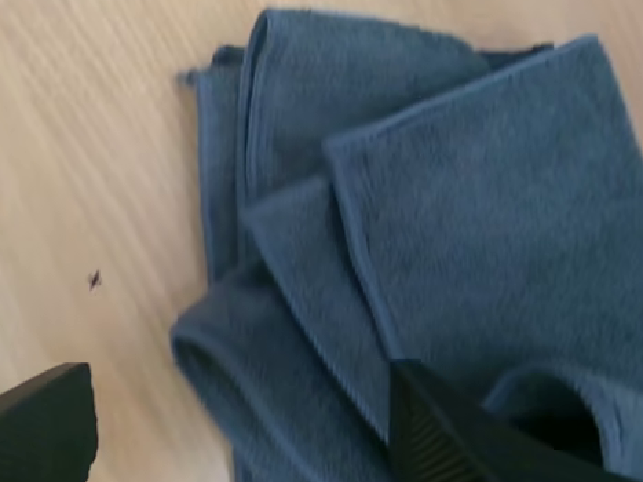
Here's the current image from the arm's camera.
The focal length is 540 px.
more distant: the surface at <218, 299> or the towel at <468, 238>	The towel at <468, 238>
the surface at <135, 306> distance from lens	17.8 cm
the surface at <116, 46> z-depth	19.2 cm
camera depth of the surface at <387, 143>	19.1 cm
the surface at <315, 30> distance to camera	19.9 cm
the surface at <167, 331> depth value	18.0 cm
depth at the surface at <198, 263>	18.8 cm
